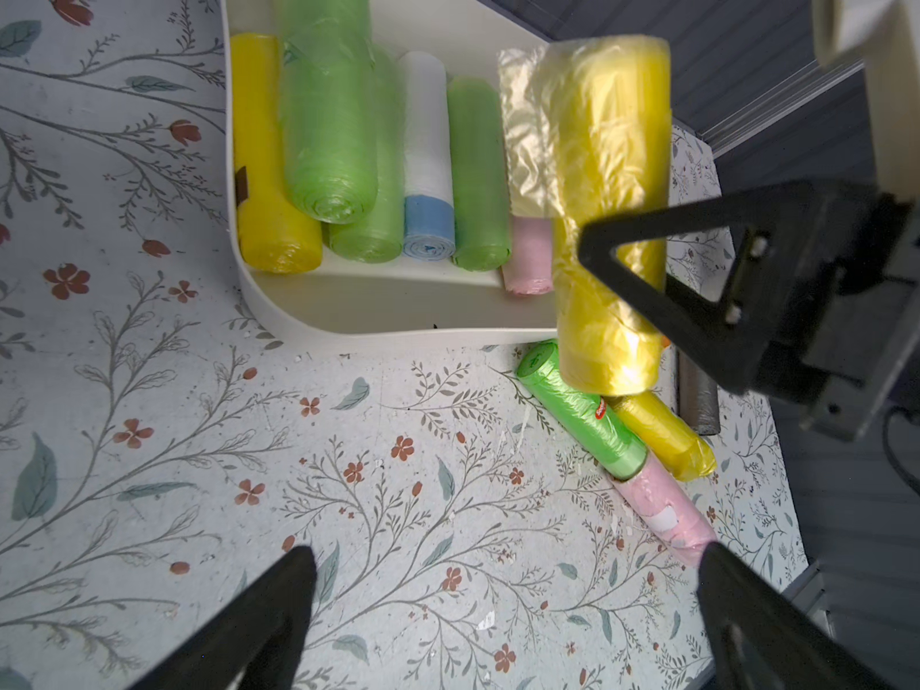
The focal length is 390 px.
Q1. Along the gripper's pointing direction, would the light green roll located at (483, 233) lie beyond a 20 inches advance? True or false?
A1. false

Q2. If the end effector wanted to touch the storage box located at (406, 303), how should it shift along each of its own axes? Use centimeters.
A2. 7.4 centimeters left / 2.0 centimeters down / 21.8 centimeters forward

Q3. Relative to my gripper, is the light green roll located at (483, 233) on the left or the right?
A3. left

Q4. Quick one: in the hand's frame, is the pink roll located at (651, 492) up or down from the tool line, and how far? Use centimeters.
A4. 18.9 centimeters down

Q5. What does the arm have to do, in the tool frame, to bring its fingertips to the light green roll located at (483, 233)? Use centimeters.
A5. 1.5 centimeters left / 2.4 centimeters up / 24.2 centimeters forward

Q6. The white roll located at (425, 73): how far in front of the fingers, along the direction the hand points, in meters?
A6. 0.288 meters

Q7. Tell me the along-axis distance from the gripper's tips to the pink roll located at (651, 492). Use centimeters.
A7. 20.1 centimeters

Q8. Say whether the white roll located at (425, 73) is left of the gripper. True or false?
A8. true

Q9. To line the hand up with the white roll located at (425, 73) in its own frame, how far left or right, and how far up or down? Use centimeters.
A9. 5.9 centimeters left / 12.8 centimeters up

